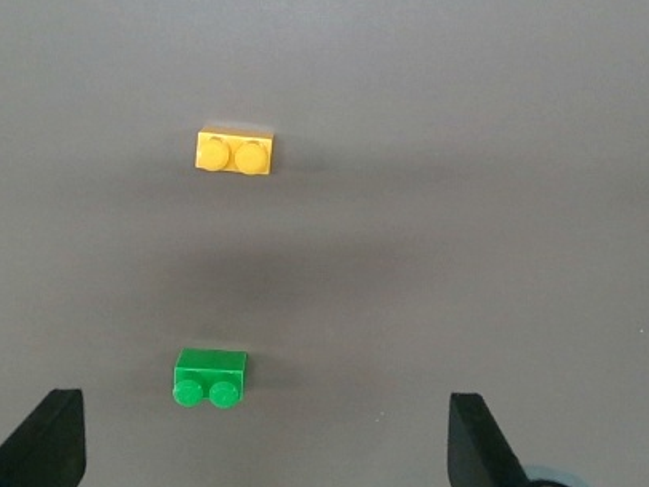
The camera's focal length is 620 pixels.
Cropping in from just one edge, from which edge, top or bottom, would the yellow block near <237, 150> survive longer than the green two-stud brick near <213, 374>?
bottom

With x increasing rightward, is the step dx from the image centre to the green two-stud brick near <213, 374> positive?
no

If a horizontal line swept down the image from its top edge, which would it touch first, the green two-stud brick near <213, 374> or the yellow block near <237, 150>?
the yellow block

